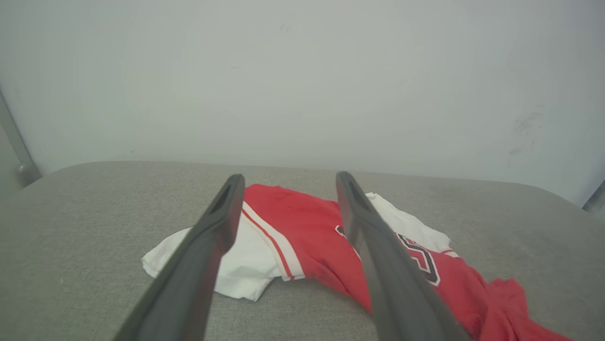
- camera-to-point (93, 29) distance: 0.47 m.
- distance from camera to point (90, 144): 0.58 m.
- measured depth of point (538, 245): 0.33 m.
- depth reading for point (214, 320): 0.20 m.
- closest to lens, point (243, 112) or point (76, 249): Point (76, 249).
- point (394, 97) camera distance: 0.59 m.
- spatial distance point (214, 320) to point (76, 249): 0.18 m.
